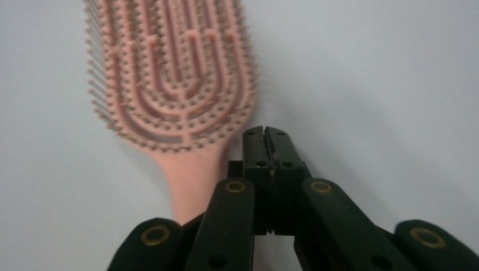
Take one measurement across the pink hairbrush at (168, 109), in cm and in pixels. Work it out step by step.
True span: about 7.7 cm
Opposite edges: (97, 113), (253, 105)
Span in the image = sqrt((253 - 97)^2 + (113 - 105)^2) = 156 px
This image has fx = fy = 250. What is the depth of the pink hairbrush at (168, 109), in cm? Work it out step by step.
Distance = focal length * true span / span in the image = 250 * 7.7 / 156 = 12.3 cm
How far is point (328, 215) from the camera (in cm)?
5.5
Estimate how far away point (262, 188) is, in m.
0.071
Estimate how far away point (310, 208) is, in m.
0.060
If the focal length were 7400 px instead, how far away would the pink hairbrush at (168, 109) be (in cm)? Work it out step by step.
Distance = focal length * true span / span in the image = 7400 * 7.7 / 156 = 365.3 cm
